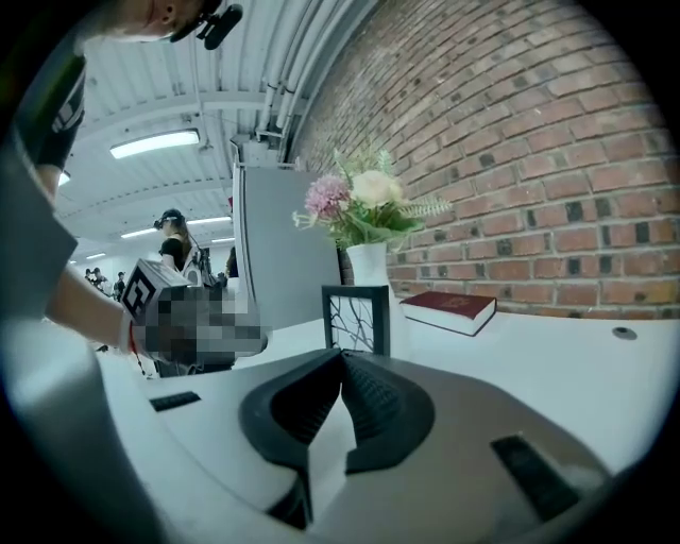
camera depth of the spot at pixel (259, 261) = 75.1 centimetres
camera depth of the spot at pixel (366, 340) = 18.7 centimetres
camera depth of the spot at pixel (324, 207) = 17.9 centimetres
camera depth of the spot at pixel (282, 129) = 143.0 centimetres
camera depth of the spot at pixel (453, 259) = 43.5 centimetres
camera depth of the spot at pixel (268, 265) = 76.9 centimetres
